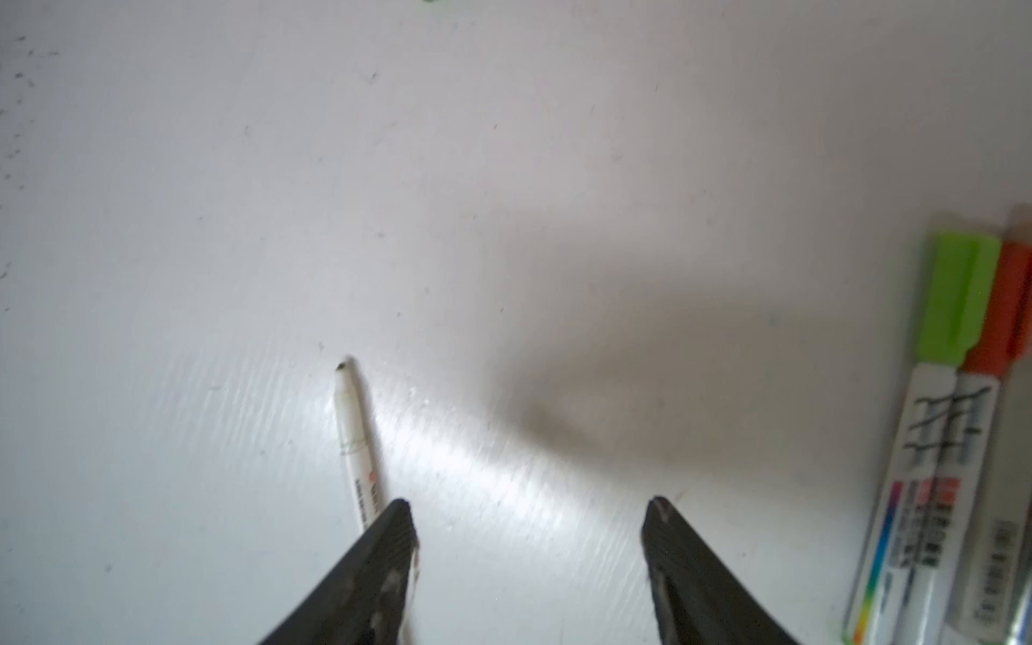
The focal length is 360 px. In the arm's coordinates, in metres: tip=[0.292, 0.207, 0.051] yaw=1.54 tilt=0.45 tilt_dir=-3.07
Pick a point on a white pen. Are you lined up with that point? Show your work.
White pen: pixel (356, 458)
Going straight down, the gripper lands at: (529, 456)
Error right in the image ≈ -0.068 m
Error up in the image ≈ -0.002 m
Image right, in the arm's axes = (cos(yaw), sin(yaw)) = (cos(1.54), sin(1.54)) = (0.031, 1.000)
Image up, in the arm's axes = (-sin(yaw), cos(yaw)) = (-1.000, 0.031)
Move = error right × image right + error up × image up = -0.068 × (0.031, 1.000) + (-0.002) × (-1.000, 0.031) = (0.000, -0.068) m
Goal = tip + move = (0.292, 0.207) + (0.000, -0.068) = (0.292, 0.139) m
Length of the move = √(0.000² + (-0.068)²) = 0.068 m
Lined up (within 0.02 m)? 0.068 ≥ 0.02, so no
